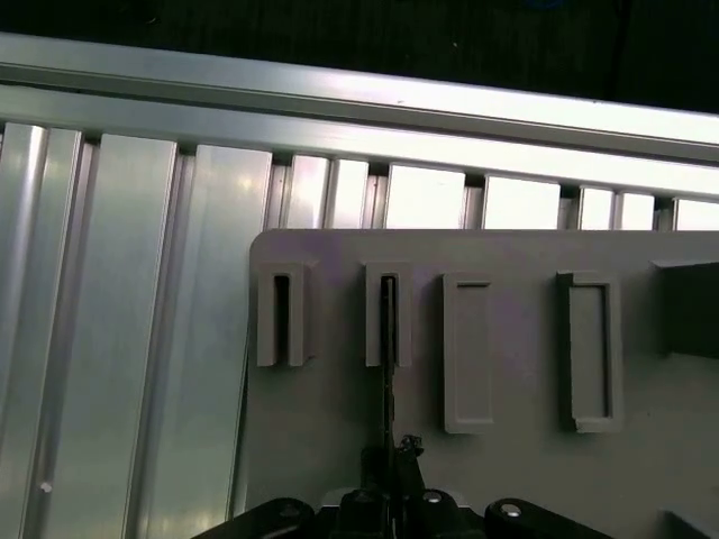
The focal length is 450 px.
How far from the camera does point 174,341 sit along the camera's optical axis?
0.580ft

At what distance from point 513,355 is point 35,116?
0.215m

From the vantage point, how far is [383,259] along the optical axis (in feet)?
0.564

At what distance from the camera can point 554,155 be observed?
18.2 cm

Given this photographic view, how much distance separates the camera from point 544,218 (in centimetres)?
18.0

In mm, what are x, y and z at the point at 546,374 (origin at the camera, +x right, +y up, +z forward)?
(73, -38, 172)

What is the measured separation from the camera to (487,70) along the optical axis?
1014 mm

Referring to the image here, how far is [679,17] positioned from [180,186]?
1308mm

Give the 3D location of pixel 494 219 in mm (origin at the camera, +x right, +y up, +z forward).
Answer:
(55, 23, 180)

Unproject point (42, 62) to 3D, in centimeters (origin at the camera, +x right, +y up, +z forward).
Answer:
(-13.0, 8.8, 18.1)

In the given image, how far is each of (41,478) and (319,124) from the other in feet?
0.593

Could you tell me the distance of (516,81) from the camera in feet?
3.326

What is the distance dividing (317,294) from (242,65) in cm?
9.8

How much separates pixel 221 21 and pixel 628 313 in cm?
110.5

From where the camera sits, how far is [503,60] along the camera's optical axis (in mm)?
1015

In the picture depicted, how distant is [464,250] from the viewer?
172mm

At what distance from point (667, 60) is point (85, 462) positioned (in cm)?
131.7

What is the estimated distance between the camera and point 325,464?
0.170 m
